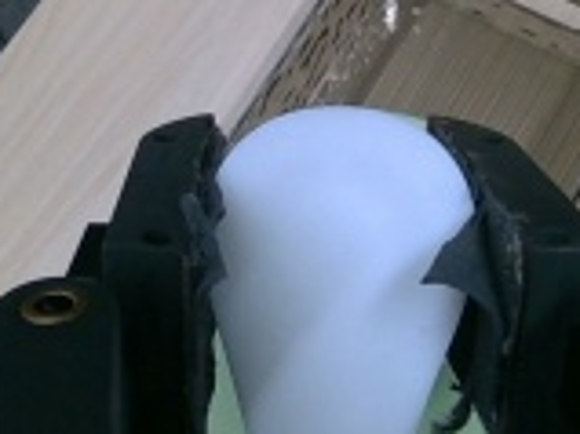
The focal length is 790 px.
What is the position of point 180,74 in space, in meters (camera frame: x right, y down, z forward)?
(-0.068, -0.088, 0.479)

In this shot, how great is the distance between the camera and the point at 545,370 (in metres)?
0.083

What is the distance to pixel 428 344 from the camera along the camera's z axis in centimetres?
9.1

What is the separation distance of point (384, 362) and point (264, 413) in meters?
0.014

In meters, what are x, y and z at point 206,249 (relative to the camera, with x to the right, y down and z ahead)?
(-0.009, 0.003, 0.086)

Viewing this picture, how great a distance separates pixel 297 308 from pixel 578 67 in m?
0.395

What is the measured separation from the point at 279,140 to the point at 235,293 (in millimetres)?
23

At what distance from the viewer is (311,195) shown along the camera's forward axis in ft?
0.314

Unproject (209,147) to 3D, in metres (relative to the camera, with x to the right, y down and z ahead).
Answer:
(-0.011, -0.010, 0.108)

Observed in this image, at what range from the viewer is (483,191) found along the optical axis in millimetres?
93

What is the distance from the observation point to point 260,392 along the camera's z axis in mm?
90

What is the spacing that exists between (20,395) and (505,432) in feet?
0.166

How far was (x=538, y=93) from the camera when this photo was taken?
442 mm

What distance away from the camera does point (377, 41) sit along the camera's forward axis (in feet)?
1.515

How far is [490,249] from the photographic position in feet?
0.293

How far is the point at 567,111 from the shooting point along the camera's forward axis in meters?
0.437

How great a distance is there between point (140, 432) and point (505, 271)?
41 mm

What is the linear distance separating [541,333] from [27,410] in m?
0.050
